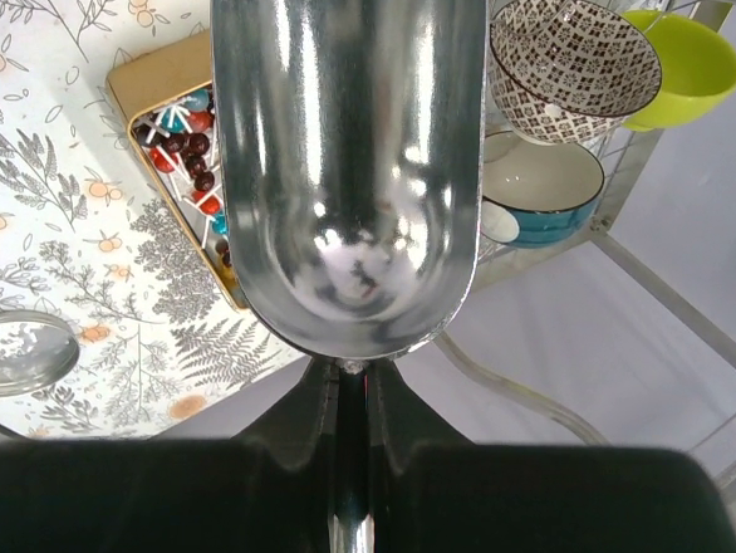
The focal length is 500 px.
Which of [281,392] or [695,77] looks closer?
[695,77]

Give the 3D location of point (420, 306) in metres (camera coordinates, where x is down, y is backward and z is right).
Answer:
(0.007, -0.118, 0.012)

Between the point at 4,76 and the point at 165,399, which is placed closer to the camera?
the point at 4,76

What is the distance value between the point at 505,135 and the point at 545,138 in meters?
0.113

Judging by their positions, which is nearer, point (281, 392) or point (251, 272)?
point (251, 272)

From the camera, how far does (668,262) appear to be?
640 millimetres

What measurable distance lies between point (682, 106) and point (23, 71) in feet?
1.416

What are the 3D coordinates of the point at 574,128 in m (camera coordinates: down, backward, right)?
(-0.093, -0.315, 0.131)

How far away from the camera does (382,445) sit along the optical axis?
0.241 feet

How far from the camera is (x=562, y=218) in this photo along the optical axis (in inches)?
14.75

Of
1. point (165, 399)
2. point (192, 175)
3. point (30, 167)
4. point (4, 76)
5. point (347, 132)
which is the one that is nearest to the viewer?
point (347, 132)

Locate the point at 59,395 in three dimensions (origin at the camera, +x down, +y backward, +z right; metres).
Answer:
(0.104, -0.422, -0.270)

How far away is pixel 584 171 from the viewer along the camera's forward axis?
407mm

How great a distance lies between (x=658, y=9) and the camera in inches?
18.12

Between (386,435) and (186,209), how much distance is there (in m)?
0.312

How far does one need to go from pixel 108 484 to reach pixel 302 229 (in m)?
0.088

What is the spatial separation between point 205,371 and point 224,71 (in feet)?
1.491

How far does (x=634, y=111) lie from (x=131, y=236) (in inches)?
13.63

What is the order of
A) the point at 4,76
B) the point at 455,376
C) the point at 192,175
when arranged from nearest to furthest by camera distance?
the point at 4,76 < the point at 192,175 < the point at 455,376

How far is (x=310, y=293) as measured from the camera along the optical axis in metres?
0.117

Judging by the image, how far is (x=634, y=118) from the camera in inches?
15.75

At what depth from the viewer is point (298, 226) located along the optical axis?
0.116m

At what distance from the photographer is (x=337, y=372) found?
115mm
